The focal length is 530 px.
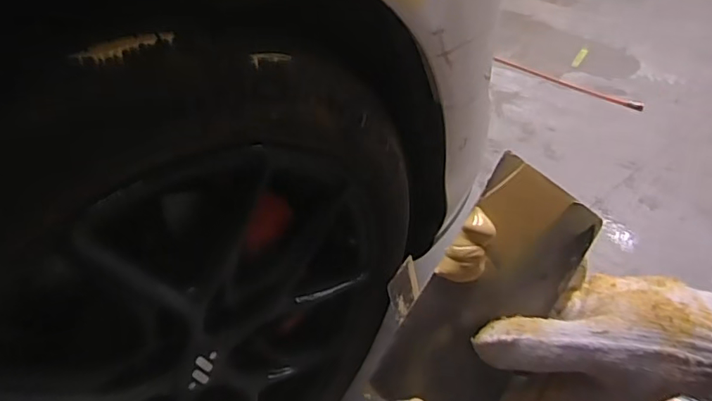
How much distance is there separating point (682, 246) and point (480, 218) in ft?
4.582

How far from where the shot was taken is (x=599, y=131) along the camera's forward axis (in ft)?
6.086

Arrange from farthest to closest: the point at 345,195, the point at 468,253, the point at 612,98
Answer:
the point at 612,98, the point at 345,195, the point at 468,253

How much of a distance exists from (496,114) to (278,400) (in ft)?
4.826

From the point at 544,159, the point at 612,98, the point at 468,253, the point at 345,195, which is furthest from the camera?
the point at 612,98

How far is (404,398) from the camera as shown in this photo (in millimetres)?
271

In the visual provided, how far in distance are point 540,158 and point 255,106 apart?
139.0cm

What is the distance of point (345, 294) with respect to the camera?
28.56 inches

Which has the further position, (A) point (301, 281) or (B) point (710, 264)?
(B) point (710, 264)

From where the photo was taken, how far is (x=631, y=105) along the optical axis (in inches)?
79.02

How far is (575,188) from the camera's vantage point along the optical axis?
1559 mm

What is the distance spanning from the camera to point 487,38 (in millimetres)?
2520

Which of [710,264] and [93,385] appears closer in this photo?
[93,385]

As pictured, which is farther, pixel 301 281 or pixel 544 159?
pixel 544 159

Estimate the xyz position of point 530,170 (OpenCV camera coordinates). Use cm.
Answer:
(8.9, -1.5, 26.7)

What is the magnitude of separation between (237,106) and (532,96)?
186.2 centimetres

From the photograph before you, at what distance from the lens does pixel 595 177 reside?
1610 millimetres

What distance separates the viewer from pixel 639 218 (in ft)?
4.858

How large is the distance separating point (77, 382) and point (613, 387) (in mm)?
438

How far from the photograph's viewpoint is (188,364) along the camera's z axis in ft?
1.890

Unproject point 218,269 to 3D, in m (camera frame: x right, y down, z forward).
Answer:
(-0.140, 0.071, 0.548)

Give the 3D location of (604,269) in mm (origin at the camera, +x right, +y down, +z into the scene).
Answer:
(631, 176, 1319)

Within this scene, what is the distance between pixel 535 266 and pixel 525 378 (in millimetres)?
59
